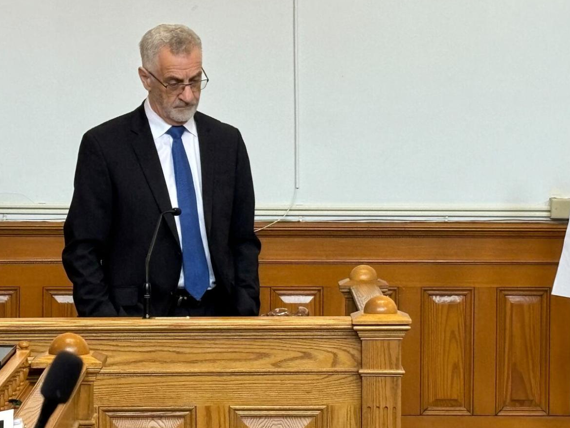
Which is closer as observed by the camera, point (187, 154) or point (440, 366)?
point (187, 154)

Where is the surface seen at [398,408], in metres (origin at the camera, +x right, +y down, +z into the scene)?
(0.31, 0.54, 4.86)

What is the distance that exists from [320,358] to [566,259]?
2.65 m

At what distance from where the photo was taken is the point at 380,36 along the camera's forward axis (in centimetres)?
877

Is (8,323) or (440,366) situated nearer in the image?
(8,323)

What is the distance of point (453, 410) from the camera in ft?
28.6

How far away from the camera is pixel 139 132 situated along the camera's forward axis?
6.01 m

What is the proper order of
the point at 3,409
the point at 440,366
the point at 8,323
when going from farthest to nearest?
the point at 440,366 > the point at 8,323 > the point at 3,409

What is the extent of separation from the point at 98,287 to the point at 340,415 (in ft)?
3.80

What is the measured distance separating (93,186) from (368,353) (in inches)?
55.1

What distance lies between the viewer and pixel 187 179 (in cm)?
597

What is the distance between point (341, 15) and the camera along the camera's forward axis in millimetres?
8742

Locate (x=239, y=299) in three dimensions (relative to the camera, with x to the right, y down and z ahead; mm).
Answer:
(-154, 292, 5969)

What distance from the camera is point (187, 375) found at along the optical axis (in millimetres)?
4876

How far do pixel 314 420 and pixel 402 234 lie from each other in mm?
3884

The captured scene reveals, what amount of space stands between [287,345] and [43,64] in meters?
4.15

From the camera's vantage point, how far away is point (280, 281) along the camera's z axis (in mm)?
8734

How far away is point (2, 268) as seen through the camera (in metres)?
8.63

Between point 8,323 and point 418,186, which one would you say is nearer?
point 8,323

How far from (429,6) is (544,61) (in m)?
0.64

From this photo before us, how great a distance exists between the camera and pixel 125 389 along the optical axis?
15.9ft

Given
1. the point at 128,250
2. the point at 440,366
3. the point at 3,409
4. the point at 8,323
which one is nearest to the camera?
the point at 3,409

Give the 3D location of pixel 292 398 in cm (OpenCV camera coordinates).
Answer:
(2, 51, 488)
